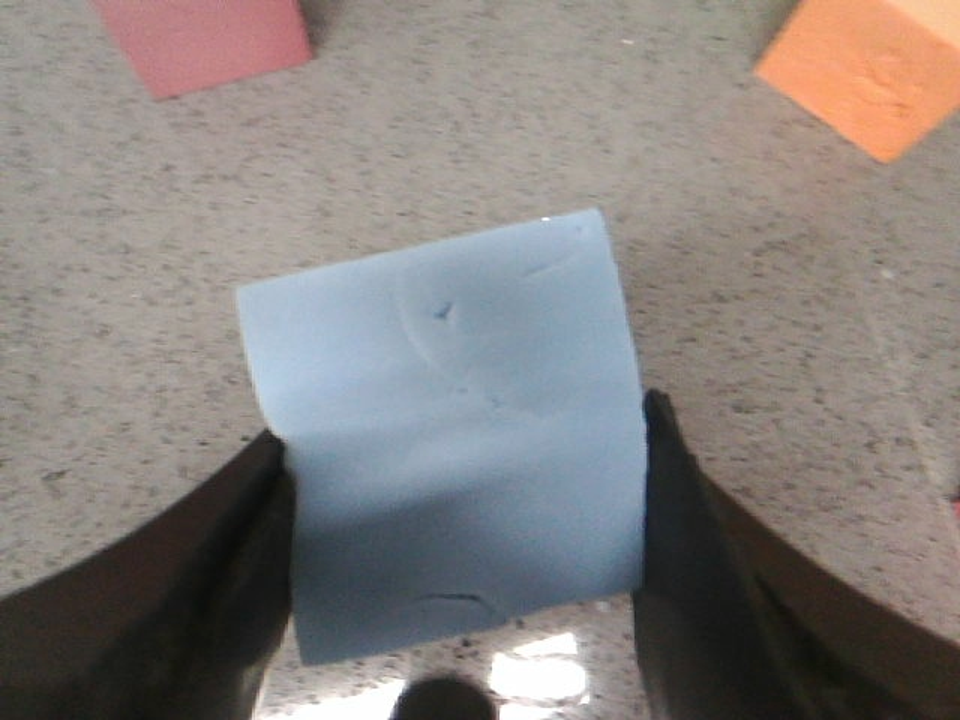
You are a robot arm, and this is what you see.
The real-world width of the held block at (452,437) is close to 0.05 m.
